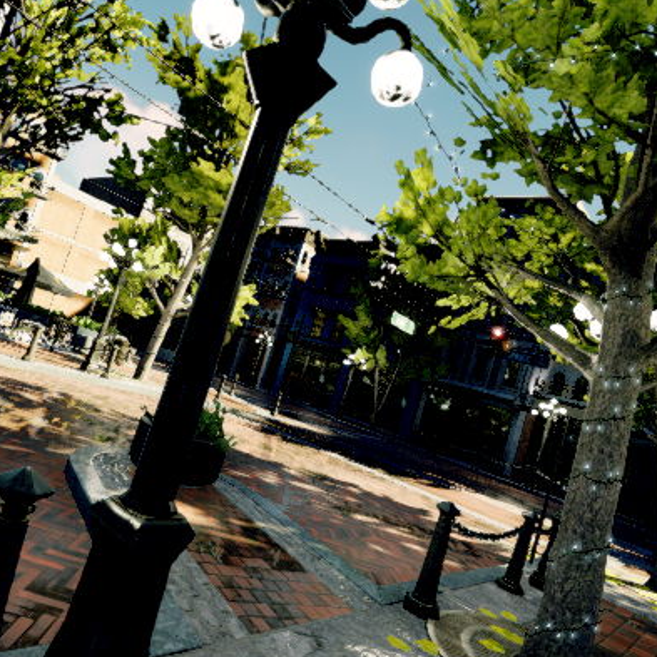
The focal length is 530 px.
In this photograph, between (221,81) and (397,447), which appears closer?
(221,81)

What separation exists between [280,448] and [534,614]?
23.5 ft

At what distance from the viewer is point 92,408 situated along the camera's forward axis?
30.3ft

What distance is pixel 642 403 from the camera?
19.6 metres

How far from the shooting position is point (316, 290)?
3463cm

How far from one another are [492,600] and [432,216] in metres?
3.68

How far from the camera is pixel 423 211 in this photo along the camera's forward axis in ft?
16.7

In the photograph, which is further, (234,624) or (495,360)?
(495,360)

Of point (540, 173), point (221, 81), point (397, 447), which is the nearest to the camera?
point (540, 173)

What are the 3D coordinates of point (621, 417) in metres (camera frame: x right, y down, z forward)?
(2.02, 0.62, 3.90)

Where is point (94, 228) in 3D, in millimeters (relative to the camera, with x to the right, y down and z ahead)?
(-16297, -6925, 35874)

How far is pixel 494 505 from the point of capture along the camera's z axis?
45.0 ft

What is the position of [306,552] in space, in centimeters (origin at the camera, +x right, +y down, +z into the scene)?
(-21, 201, 480)

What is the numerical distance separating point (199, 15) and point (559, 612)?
4.21m

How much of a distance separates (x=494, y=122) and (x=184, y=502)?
4256 millimetres

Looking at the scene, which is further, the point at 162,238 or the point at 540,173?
the point at 162,238

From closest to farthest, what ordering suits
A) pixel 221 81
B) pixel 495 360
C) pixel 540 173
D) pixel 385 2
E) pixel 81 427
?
pixel 385 2, pixel 540 173, pixel 81 427, pixel 221 81, pixel 495 360

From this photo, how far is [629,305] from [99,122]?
12405 mm

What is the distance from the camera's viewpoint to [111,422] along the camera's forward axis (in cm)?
858

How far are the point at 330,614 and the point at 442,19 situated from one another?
13.0 ft

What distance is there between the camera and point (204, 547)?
4.16 m

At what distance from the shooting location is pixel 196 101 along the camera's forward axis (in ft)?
45.7

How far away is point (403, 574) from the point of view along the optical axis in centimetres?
561
